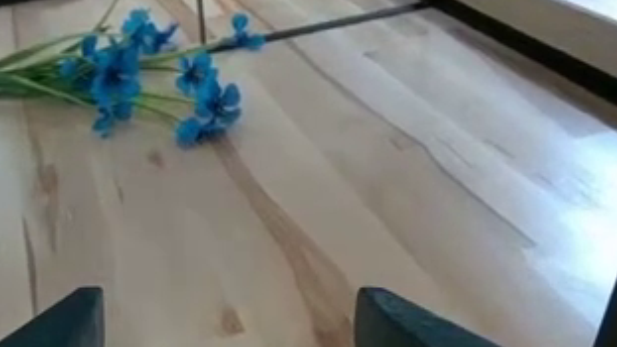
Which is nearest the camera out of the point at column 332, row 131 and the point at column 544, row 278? The closer one is the point at column 544, row 278.
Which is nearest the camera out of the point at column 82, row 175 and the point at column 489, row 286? The closer one is the point at column 489, row 286.
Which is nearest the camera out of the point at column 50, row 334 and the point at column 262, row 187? The closer one is the point at column 50, row 334.
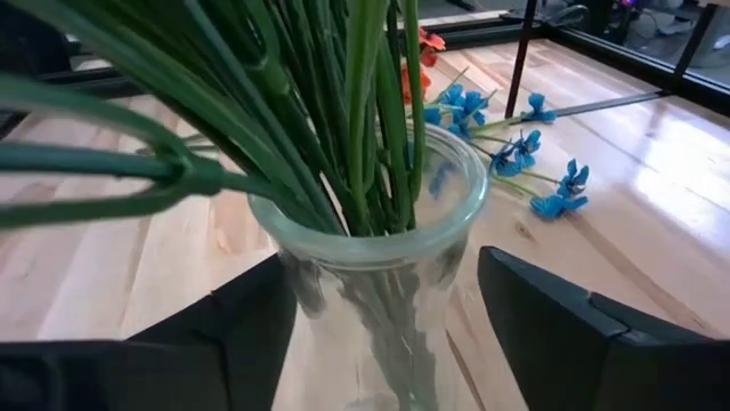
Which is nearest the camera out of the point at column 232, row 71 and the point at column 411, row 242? The closer one is the point at column 232, row 71.
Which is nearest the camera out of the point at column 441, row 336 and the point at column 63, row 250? The closer one is the point at column 441, row 336.
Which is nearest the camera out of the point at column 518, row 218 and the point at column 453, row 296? The closer one is the point at column 453, row 296.
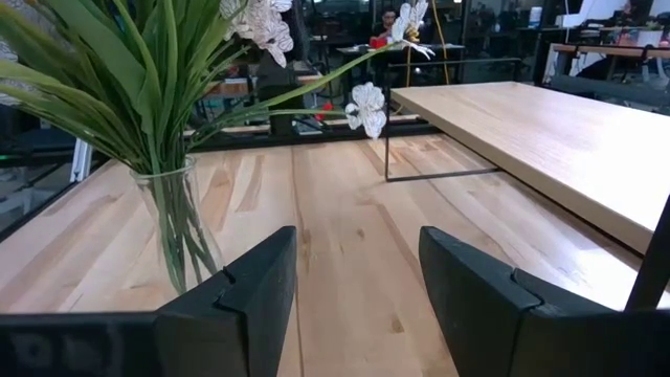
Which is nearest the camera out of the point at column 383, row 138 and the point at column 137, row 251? The closer one is the point at column 137, row 251.
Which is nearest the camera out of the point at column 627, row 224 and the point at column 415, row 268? The closer one is the point at column 627, row 224.
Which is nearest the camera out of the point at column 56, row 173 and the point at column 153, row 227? The closer one is the point at column 153, row 227.
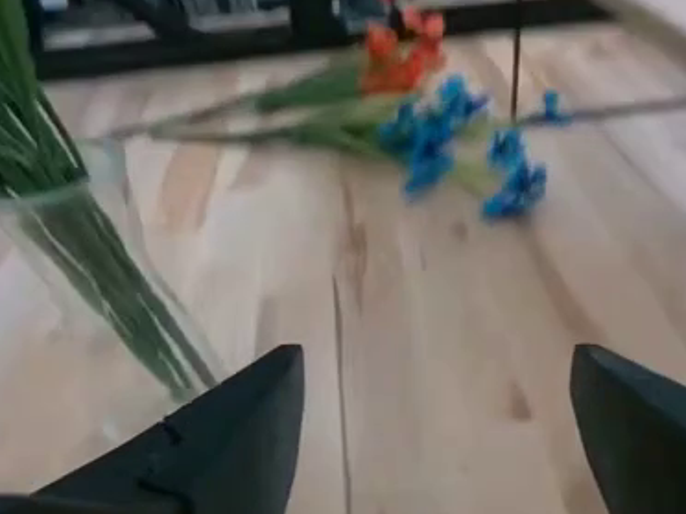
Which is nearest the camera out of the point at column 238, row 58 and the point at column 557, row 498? The closer one is the point at column 557, row 498.
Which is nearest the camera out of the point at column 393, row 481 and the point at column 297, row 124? The closer one is the point at column 393, row 481.
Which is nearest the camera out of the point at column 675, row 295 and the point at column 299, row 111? The closer one is the point at column 675, row 295.
